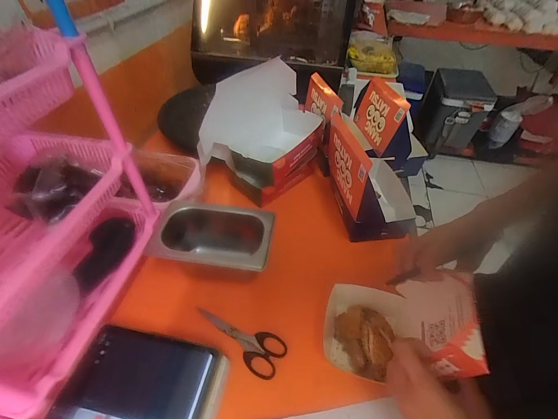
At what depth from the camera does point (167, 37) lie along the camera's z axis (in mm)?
960

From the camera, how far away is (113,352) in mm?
353

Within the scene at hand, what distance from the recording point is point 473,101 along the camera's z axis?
1846 millimetres

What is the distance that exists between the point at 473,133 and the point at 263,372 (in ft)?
7.501

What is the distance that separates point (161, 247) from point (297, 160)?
0.309m

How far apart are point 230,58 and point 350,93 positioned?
42.9cm

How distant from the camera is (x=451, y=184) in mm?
2110

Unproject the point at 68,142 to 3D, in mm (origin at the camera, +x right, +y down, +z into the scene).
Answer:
(-297, -95, 394)

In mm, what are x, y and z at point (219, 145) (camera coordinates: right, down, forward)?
(-117, -126, 546)

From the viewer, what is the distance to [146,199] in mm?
448

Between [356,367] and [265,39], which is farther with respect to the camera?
[265,39]

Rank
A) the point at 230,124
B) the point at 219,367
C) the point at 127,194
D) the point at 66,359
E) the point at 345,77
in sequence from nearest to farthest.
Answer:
the point at 219,367
the point at 66,359
the point at 127,194
the point at 230,124
the point at 345,77

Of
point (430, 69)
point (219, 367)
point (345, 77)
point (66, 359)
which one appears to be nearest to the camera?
point (219, 367)

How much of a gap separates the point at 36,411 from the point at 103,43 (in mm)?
772

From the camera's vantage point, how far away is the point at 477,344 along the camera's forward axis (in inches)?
10.12

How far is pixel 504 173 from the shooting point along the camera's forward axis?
6.561 feet

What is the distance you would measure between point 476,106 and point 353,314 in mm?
2045

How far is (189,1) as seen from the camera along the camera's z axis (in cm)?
81.1

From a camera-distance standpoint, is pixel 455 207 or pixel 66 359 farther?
pixel 455 207

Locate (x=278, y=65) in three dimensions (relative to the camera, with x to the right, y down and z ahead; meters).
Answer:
(-0.001, -0.287, 0.555)

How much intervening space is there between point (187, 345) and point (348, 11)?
85.2 cm

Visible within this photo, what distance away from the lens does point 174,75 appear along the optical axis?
3.820ft

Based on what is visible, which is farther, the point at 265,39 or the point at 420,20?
the point at 420,20
